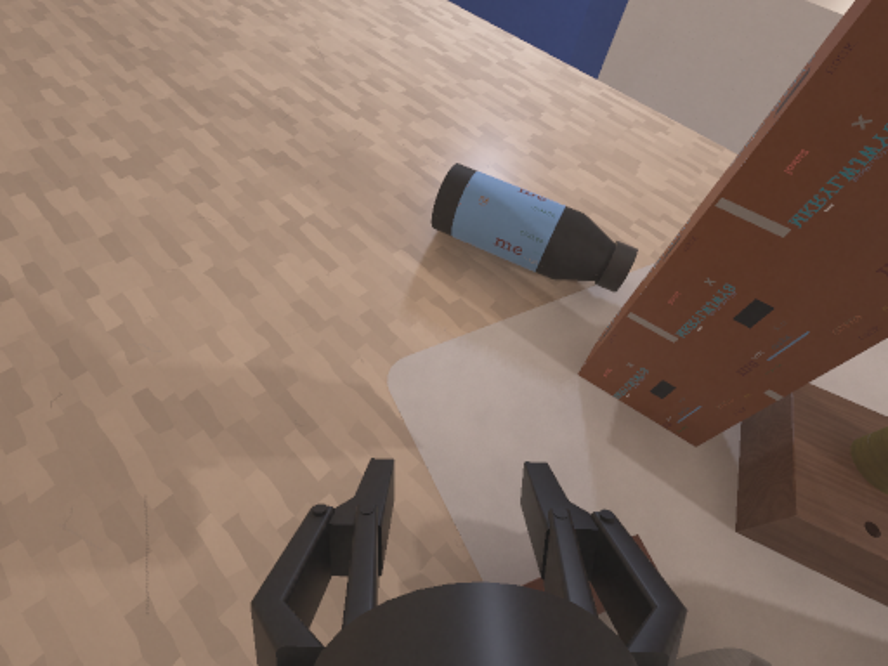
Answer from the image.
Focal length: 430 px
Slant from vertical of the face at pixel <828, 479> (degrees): 90
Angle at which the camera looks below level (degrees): 55
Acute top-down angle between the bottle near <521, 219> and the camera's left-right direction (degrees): 25
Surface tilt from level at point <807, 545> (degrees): 90
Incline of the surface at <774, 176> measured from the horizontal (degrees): 90
